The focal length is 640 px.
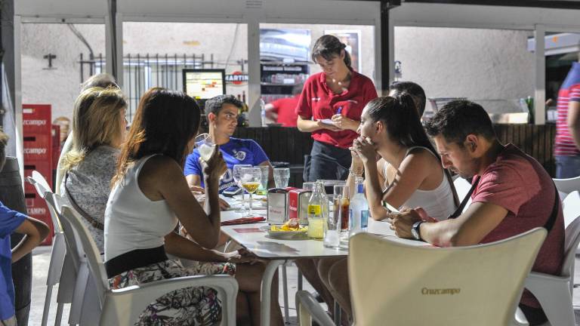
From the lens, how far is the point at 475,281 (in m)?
1.51

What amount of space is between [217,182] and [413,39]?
7592mm

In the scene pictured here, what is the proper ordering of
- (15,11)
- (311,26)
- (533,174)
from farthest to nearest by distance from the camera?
(311,26) → (15,11) → (533,174)

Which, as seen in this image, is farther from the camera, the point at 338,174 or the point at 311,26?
the point at 311,26

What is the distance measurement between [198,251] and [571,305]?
131cm

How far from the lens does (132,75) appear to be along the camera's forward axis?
1038 centimetres

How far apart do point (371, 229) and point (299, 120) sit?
7.90 ft

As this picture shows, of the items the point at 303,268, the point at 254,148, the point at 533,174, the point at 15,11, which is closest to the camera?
the point at 533,174

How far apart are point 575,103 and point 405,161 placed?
2.24m

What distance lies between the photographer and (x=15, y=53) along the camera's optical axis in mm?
6496

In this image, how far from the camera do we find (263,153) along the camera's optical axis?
4188 mm

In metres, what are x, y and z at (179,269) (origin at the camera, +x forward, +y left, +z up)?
(2.20, 0.38, -0.37)

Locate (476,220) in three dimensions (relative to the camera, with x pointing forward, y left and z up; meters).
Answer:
(1.96, -0.57, -0.18)

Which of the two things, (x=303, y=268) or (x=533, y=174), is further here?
(x=303, y=268)

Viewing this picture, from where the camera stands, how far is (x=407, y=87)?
12.8ft

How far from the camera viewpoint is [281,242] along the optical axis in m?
2.23

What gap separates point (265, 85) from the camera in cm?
752

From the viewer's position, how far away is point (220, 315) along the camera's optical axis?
7.22 feet

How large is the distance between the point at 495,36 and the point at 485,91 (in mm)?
969

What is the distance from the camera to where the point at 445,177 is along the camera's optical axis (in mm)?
2736

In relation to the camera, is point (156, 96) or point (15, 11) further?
point (15, 11)

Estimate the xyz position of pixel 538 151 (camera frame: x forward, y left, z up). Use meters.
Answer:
(7.78, -3.02, 0.14)

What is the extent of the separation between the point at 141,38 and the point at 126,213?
8554 mm
